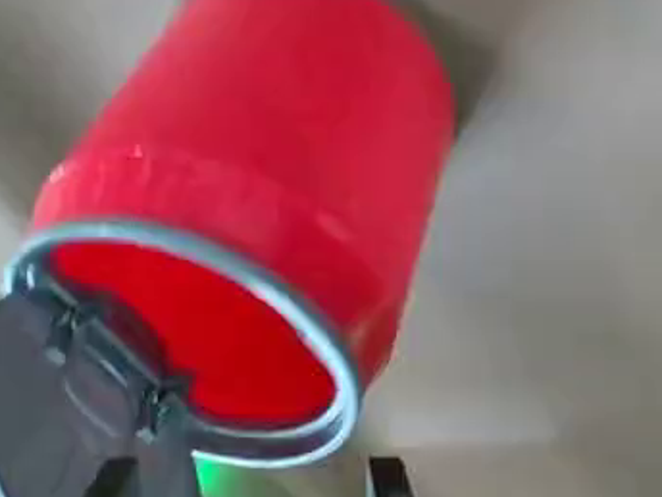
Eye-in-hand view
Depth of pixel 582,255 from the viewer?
It's about 49.8 centimeters away.

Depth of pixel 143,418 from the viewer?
It's about 35.6 centimeters away.

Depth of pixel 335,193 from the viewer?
It's about 30.2 centimeters away.

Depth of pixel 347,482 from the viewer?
It's about 83.3 centimeters away.

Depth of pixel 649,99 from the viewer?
It's about 40.5 centimeters away.

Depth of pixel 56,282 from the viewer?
It's about 33.2 centimeters away.

